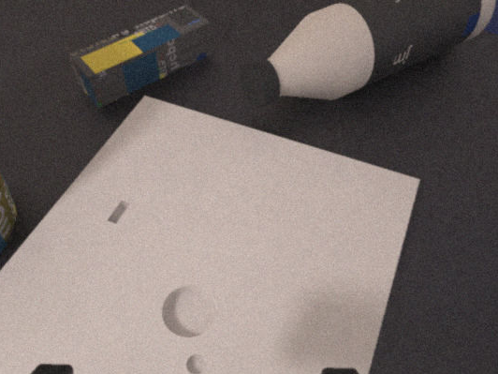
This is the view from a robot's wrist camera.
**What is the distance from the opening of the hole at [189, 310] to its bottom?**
0.8 centimetres.

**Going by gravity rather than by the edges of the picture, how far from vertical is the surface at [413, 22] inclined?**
42 degrees.

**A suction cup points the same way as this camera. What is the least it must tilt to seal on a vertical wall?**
51 degrees.

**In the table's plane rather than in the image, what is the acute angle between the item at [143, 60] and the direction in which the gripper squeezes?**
37 degrees.

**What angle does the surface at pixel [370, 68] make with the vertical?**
5 degrees.

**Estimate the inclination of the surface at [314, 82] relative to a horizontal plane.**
85 degrees.

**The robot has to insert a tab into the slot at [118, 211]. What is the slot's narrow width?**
0.6 centimetres.

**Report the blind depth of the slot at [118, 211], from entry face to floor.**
0.6 centimetres.

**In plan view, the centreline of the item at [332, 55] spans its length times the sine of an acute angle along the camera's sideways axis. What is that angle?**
55 degrees.

